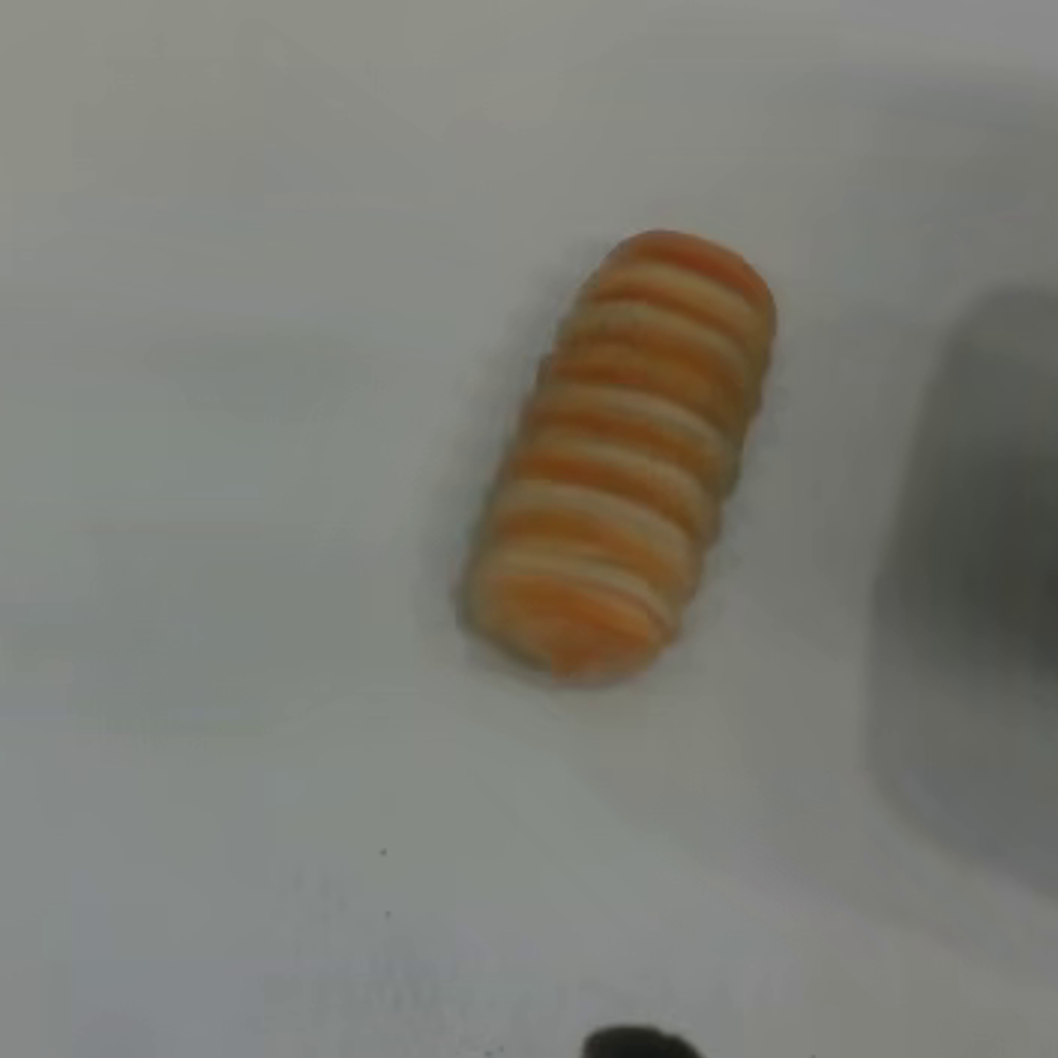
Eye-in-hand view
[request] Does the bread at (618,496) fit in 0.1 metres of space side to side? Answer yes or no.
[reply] Yes
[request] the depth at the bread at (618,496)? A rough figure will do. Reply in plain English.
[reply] The z-distance from the camera to the bread at (618,496) is 0.51 metres.
